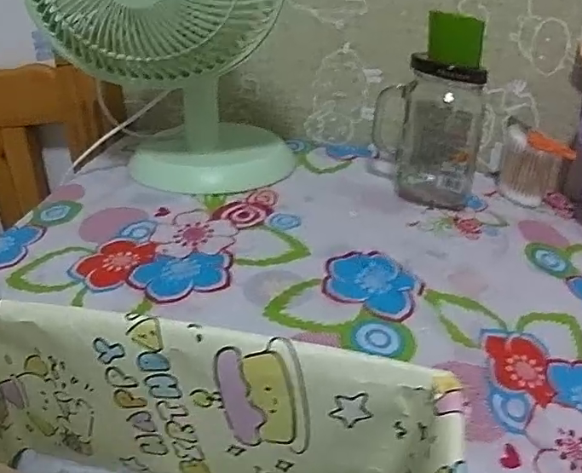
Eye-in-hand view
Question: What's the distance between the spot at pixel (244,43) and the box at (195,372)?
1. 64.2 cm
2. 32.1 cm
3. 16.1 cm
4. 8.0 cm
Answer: 2. 32.1 cm

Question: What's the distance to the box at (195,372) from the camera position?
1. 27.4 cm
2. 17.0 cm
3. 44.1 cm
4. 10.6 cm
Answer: 2. 17.0 cm

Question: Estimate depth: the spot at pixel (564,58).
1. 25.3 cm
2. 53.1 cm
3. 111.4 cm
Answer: 2. 53.1 cm

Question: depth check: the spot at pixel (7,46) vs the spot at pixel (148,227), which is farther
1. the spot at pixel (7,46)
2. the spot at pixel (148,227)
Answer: 1. the spot at pixel (7,46)

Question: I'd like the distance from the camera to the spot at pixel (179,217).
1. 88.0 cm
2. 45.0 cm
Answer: 2. 45.0 cm

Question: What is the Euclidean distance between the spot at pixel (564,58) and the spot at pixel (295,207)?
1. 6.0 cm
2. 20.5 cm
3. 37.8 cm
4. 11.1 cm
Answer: 3. 37.8 cm

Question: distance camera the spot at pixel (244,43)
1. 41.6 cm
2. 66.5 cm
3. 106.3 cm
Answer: 1. 41.6 cm

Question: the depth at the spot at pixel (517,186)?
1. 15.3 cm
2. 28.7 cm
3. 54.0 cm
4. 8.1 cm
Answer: 3. 54.0 cm

